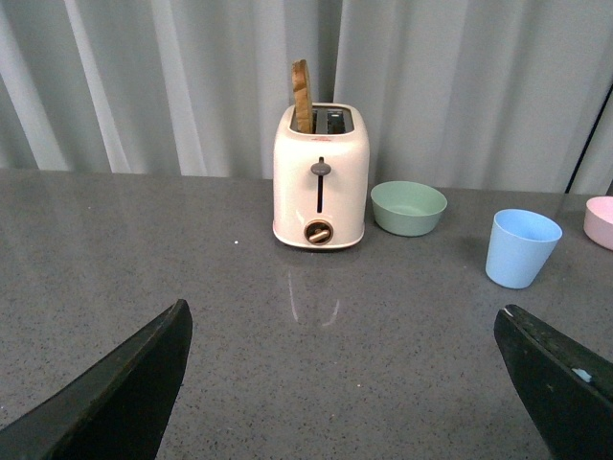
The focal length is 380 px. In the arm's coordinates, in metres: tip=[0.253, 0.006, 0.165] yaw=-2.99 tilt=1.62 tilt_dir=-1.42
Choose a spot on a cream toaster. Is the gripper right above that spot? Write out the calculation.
Cream toaster: pixel (318, 176)
Going straight down, the gripper lands: below the picture
Gap right in the picture ≈ 0.011 m
Gap up in the picture ≈ 0.377 m
Picture right, in the arm's axes = (cos(yaw), sin(yaw)) = (cos(-2.99), sin(-2.99)) = (-0.989, -0.151)
Picture up, in the arm's axes = (-sin(yaw), cos(yaw)) = (0.151, -0.989)
Move = gap right × picture right + gap up × picture up = 0.011 × (-0.989, -0.151) + 0.377 × (0.151, -0.989) = (0.046, -0.375) m
Target = tip + move = (0.253, 0.006) + (0.046, -0.375) = (0.299, -0.369) m
Length of the move = √(0.046² + (-0.375)²) = 0.378 m
Lined up (within 0.02 m)? 0.378 ≥ 0.02, so no
